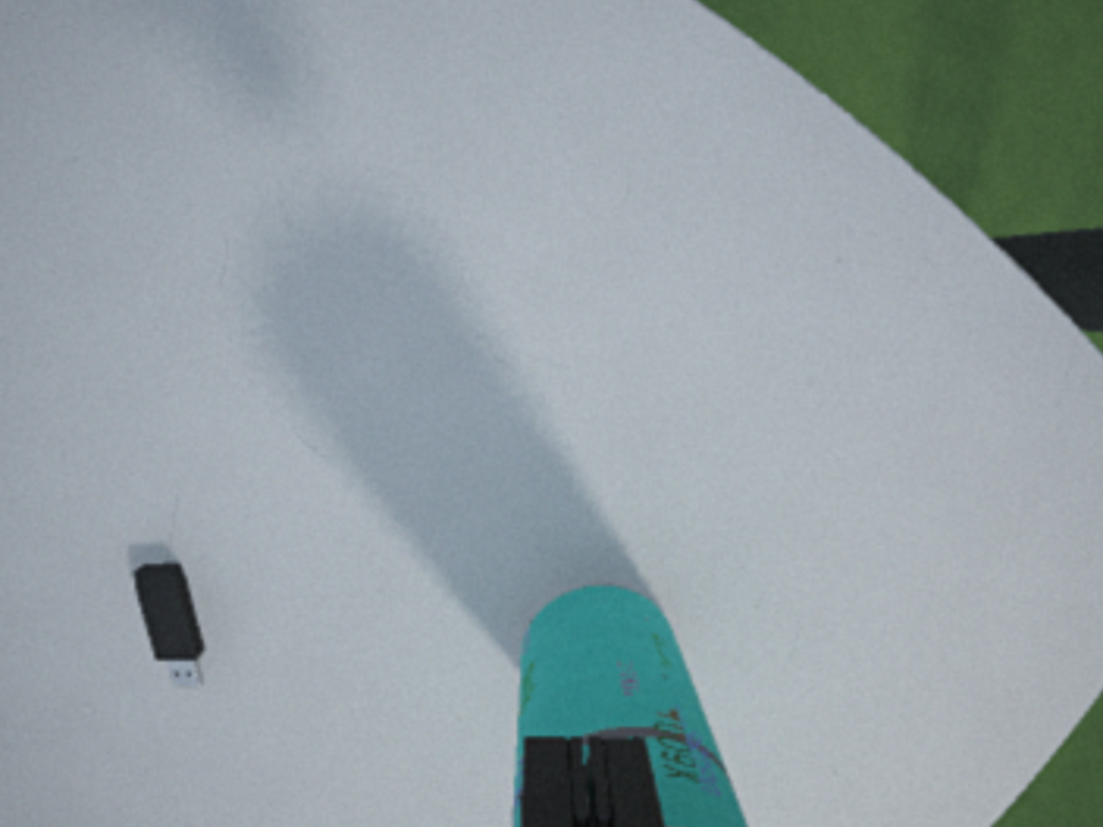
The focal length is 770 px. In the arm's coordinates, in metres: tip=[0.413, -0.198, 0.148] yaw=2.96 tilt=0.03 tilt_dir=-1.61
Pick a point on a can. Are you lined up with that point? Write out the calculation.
Can: pixel (628, 690)
Where the gripper would land: (560, 521)
Gap right in the image ≈ 0.016 m
Gap up in the image ≈ -0.020 m
Image right, in the arm's axes = (cos(yaw), sin(yaw)) = (cos(2.96), sin(2.96)) = (-0.984, 0.181)
Image up, in the arm's axes = (-sin(yaw), cos(yaw)) = (-0.181, -0.984)
Move = gap right × image right + gap up × image up = 0.016 × (-0.984, 0.181) + (-0.020) × (-0.181, -0.984) = (-0.012, 0.023) m
Target = tip + move = (0.413, -0.198) + (-0.012, 0.023) = (0.401, -0.175) m
Distance to move = √((-0.012)² + 0.023²) = 0.026 m
Lined up (within 0.02 m)? 0.026 ≥ 0.02, so no
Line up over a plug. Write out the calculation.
Plug: pixel (170, 621)
Where the gripper would land: (560, 521)
Gap right in the image ≈ -0.137 m
Gap up in the image ≈ -0.045 m
Image right, in the arm's axes = (cos(yaw), sin(yaw)) = (cos(2.96), sin(2.96)) = (-0.984, 0.181)
Image up, in the arm's axes = (-sin(yaw), cos(yaw)) = (-0.181, -0.984)
Move = gap right × image right + gap up × image up = -0.137 × (-0.984, 0.181) + (-0.045) × (-0.181, -0.984) = (0.143, 0.019) m
Target = tip + move = (0.413, -0.198) + (0.143, 0.019) = (0.556, -0.179) m
Distance to move = √(0.143² + 0.019²) = 0.144 m
Already lined up (within 0.02 m)? 0.144 ≥ 0.02, so no
